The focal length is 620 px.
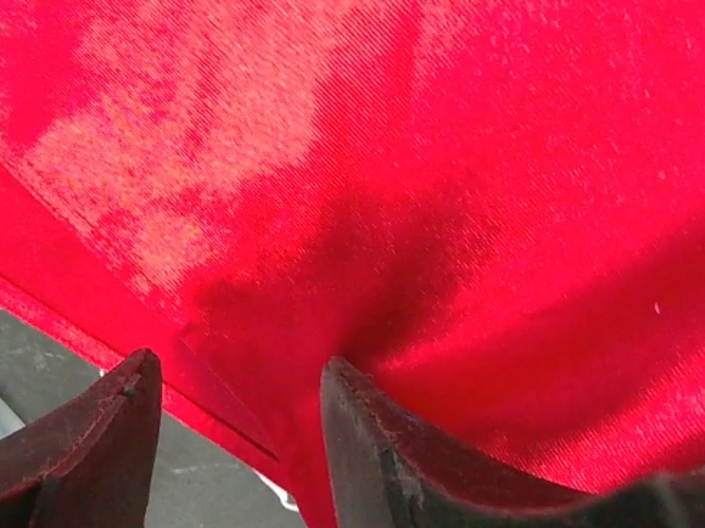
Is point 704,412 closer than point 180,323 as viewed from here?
Yes

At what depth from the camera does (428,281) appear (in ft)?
0.425

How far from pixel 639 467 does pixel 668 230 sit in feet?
0.156

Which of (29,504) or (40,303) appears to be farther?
(40,303)

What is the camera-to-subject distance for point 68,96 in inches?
5.16

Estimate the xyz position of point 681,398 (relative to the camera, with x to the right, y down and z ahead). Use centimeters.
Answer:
(5.9, 2.5, 12.4)

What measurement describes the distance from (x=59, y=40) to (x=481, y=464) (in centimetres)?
11.6

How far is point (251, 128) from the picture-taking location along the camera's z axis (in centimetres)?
12.5

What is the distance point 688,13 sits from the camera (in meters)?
0.104

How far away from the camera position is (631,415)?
12.8 centimetres

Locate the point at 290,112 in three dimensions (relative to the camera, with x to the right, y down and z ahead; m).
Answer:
(-0.012, -0.030, 0.122)

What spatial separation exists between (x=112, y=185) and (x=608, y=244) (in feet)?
0.338

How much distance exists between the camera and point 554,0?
0.352 ft

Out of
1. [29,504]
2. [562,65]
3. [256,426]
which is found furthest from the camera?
[256,426]

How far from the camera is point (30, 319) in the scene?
0.545 feet

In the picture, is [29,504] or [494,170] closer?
[29,504]

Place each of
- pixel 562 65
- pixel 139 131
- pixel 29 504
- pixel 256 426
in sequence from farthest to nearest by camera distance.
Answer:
pixel 256 426, pixel 139 131, pixel 562 65, pixel 29 504

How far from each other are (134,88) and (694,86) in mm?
101

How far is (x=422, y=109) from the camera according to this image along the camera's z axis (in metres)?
0.117

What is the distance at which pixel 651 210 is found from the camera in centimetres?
11.6

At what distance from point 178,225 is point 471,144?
65 mm

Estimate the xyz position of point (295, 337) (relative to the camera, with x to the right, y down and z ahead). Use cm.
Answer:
(-1.4, 1.7, 14.2)

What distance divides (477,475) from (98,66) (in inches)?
4.27
